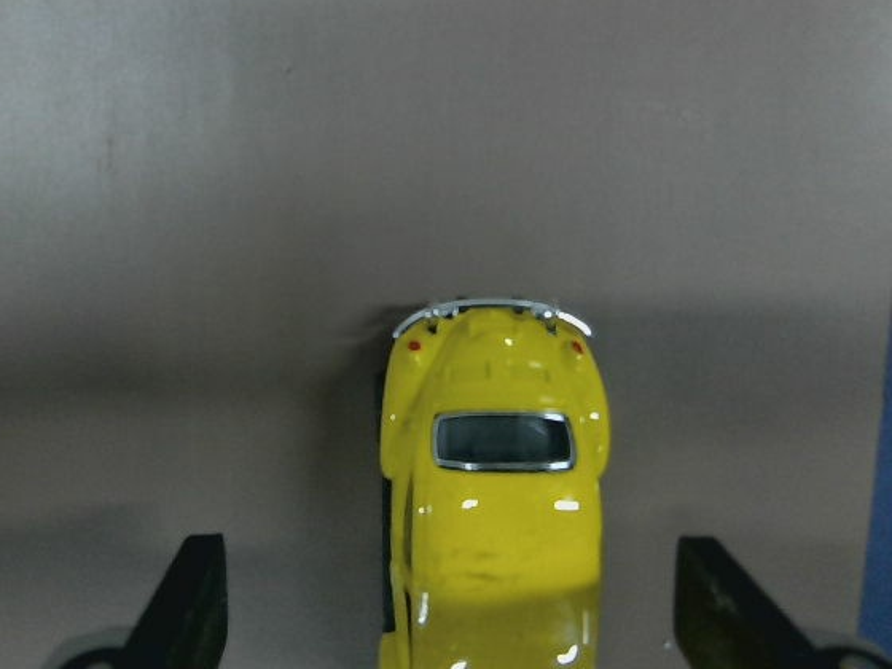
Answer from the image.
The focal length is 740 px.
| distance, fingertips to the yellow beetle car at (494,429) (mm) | 45 |
